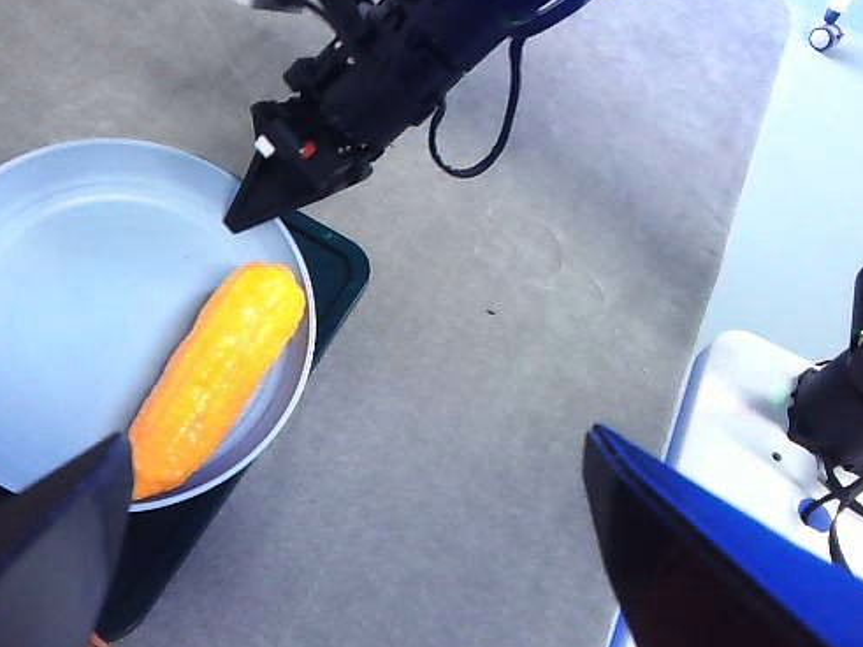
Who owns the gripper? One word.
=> Unknown
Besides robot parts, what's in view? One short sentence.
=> There is an ear of corn, a round pale plate, a dark green flat object and a grey surface.
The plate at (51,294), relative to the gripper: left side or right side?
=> My answer: left.
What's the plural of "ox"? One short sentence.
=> The plural of "ox" is "oxen".
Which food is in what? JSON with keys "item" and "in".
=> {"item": "corn", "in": "round plate"}
